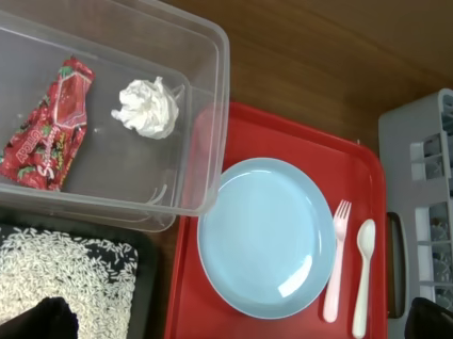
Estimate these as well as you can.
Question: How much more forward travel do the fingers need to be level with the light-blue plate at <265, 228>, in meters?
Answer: 0.284 m

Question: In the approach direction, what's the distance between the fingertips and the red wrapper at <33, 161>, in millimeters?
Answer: 217 mm

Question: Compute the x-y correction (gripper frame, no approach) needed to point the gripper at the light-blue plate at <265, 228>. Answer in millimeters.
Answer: 29 mm to the right, 149 mm down

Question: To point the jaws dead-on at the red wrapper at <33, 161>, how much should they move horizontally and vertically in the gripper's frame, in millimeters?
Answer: 186 mm to the left, 38 mm down

